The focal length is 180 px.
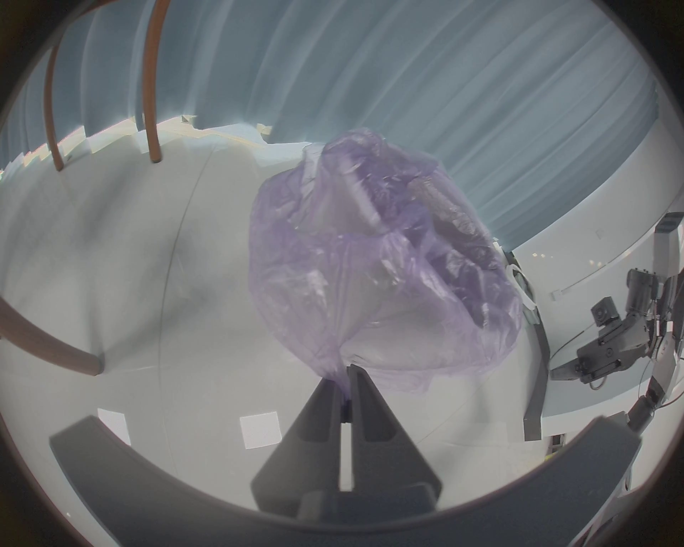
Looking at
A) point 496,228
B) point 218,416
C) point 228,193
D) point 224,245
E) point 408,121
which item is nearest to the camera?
point 218,416

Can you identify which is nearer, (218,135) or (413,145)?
(218,135)

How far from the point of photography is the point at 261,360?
0.754 ft

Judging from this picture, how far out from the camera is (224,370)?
7.82 inches

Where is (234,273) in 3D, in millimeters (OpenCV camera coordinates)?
(-169, 0, 265)

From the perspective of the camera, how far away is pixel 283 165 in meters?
0.46

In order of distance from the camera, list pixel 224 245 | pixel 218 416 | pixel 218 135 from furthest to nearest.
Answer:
pixel 218 135, pixel 224 245, pixel 218 416

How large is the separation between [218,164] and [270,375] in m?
0.46

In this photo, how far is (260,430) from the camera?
0.597 ft

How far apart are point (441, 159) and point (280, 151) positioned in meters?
0.55

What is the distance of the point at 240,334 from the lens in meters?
0.23

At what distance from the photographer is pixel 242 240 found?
29.6cm

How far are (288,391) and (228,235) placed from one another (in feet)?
0.88

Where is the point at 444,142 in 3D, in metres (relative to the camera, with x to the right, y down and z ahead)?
(0.345, -0.446, 0.499)

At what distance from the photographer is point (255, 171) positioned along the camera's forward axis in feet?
1.28

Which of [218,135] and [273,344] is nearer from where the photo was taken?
[273,344]

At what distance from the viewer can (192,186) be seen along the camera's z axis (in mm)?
285

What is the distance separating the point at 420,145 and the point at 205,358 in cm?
74.7

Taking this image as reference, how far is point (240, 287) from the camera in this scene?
0.26m

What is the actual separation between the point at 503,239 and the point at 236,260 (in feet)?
5.53

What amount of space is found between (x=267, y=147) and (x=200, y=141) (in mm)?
189

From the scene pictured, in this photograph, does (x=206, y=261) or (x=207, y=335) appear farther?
(x=206, y=261)

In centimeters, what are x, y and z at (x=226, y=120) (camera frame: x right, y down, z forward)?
(-31.3, -40.8, 35.3)
